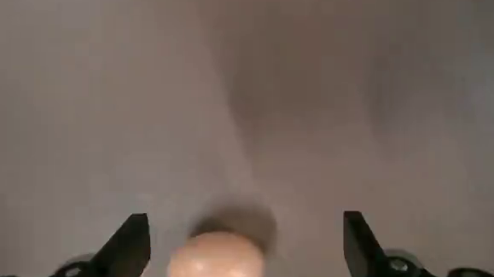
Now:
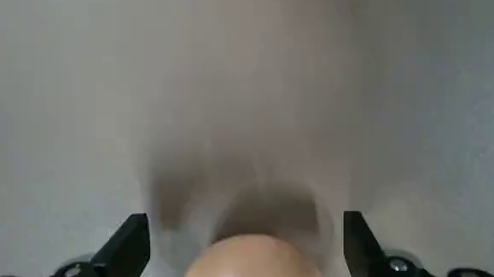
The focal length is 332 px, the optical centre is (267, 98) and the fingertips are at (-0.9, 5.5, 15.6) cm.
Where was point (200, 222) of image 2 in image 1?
[179, 221]
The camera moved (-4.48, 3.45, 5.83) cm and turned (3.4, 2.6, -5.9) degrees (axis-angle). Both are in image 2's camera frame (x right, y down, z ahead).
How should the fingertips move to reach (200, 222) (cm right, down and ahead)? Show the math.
In image 1: (179, 221)
Lens distortion: small
Without the rotation = (179, 221) rotated by (-3.4, -2.6, 5.9) degrees = (147, 235)
Shift in x = 147 − 200 = -53 px
Pixels from centre = 147 − 267 = -120 px
Depth = (focal length × move right − pixels from centre × move ahead) ÷ shift = (332 × (-4.48) − (-120) × 5.83) ÷ (-53) = (-1487.36 − (-699.6)) ÷ (-53) = -787.76 ÷ (-53) = 14.9 cm
Right of the camera = (x − centre x) × depth ÷ focal length = (200 − 267) × 14.9 ÷ 332 = -3.0 cm
Down from the camera = (y − centre y) × depth ÷ focal length = (222 − 98) × 14.9 ÷ 332 = 5.6 cm
Offset = (right, down, depth) − fingertips = (-3.0, 5.6, 14.9) − (-0.9, 5.5, 15.6) = (-2.1, 0.1, -0.7) cm
Would the fingertips close on that exact spot? maybe
